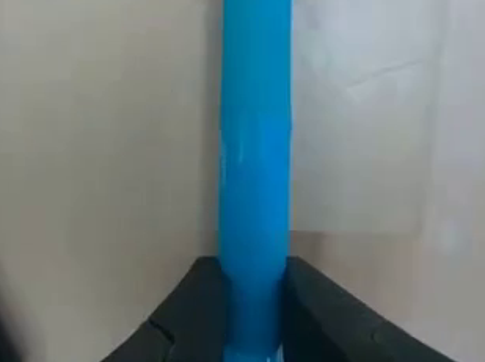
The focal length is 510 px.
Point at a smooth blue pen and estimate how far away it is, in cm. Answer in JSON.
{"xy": [255, 108], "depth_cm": 8.6}
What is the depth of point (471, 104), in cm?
10.2
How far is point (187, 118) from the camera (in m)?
0.10
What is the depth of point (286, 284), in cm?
9.2
